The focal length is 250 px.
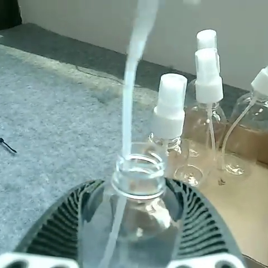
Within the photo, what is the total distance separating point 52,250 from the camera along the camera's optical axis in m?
0.08

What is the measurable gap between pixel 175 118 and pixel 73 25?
52.1cm

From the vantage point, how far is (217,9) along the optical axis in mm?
402

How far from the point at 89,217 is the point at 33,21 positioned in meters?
0.70

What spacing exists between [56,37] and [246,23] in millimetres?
437

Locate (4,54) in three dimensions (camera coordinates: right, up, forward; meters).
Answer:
(-0.271, 0.167, 0.544)

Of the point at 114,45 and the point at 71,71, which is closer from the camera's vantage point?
the point at 71,71

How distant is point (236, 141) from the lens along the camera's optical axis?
0.27 m

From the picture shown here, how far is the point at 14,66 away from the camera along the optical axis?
50.1 centimetres

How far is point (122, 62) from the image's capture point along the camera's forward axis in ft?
1.71

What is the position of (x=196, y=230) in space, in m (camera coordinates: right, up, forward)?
(0.022, -0.033, 0.086)

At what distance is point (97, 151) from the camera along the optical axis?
0.32 meters

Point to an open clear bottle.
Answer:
(135,207)

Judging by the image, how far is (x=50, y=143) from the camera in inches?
12.88

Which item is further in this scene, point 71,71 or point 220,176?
point 71,71

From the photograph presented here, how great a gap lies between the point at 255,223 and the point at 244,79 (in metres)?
0.28

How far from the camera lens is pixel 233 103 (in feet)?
1.33

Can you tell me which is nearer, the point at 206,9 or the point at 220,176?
the point at 220,176
